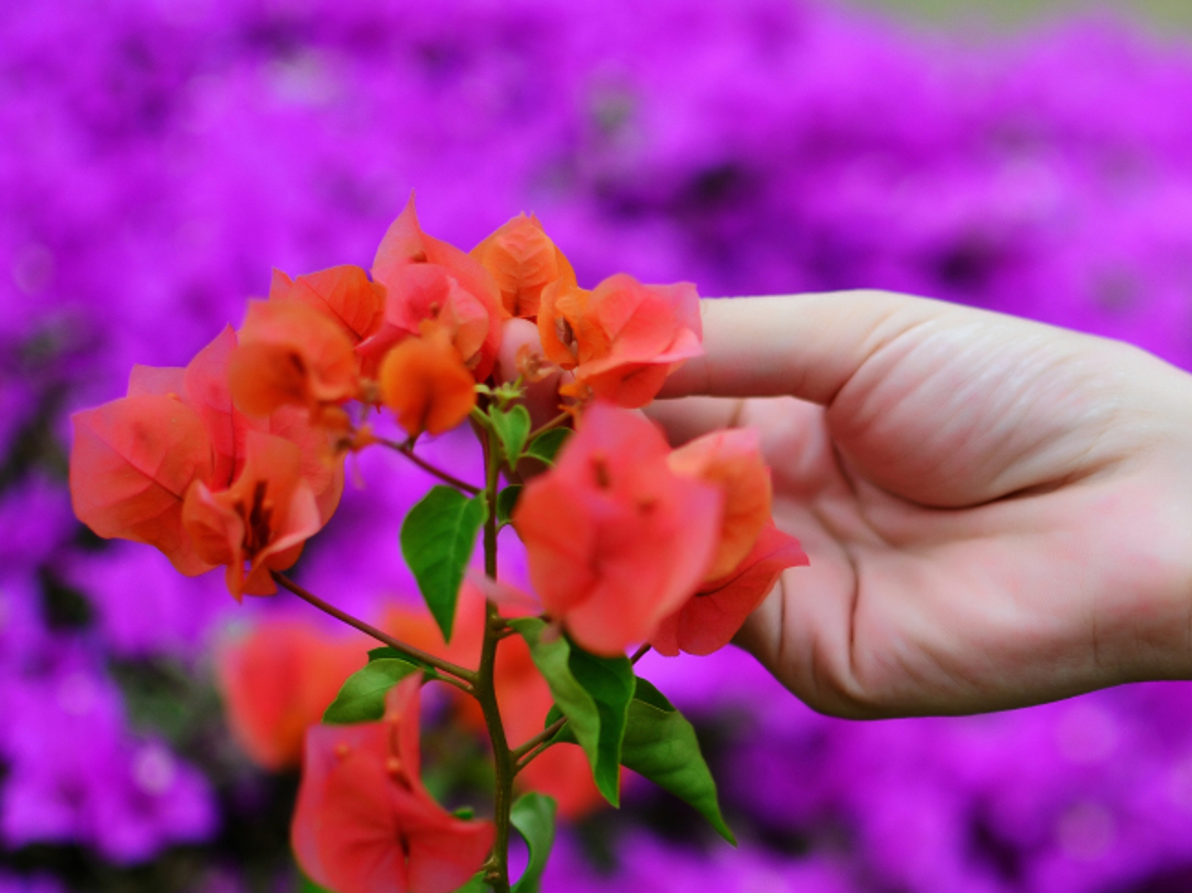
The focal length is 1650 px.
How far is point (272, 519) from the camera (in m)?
0.234
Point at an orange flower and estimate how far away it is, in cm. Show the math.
Location: (184, 455)
Edges: (70, 474), (338, 435)
Apparent span = √((338 − 70)² + (474 − 435)²) = 271 px
Actual span ≈ 4.0 cm
Distance from the camera = focal length × actual span / apparent span = 1650 × 4.0 / 271 = 24.4 cm
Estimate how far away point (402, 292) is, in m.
0.241
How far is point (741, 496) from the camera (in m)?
0.229
